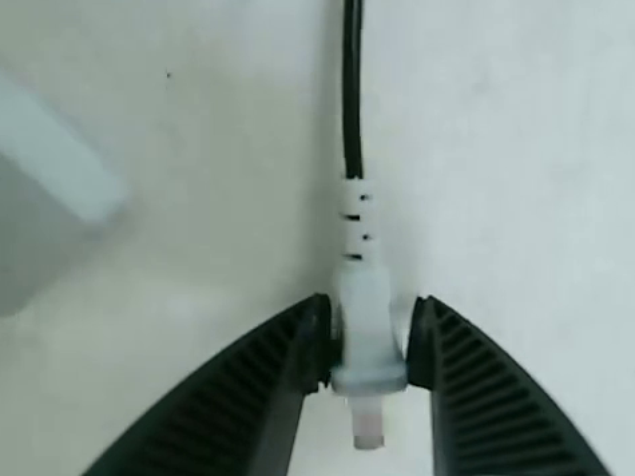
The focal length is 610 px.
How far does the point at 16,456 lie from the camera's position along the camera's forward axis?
0.486 ft

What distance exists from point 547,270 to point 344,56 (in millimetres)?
61

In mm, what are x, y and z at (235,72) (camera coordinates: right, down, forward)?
(-15, -31, 115)

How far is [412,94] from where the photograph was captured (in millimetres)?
115

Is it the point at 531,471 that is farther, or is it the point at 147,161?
the point at 147,161

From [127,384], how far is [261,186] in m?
0.057

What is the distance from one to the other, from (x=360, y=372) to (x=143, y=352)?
0.049 metres

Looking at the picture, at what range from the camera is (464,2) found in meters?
0.109

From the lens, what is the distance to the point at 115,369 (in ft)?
0.458

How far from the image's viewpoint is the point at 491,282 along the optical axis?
0.420ft

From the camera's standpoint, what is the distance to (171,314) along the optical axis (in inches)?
5.25

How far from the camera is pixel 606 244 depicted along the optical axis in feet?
0.402

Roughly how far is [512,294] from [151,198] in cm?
7.8

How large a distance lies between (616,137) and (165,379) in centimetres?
10.9

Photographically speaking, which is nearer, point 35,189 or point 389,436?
point 35,189

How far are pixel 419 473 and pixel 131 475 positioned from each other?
0.085 m

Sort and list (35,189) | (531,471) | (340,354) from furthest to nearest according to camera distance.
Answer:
1. (340,354)
2. (35,189)
3. (531,471)

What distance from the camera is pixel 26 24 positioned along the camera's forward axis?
0.114 metres

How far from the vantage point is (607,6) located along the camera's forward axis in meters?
0.108

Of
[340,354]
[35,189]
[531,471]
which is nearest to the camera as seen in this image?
[531,471]

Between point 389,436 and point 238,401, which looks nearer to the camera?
point 238,401

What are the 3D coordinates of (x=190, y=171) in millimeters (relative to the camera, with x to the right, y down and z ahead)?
(-25, -13, 123)

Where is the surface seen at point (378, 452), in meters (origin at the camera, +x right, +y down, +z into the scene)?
(0.015, 0.052, 0.147)
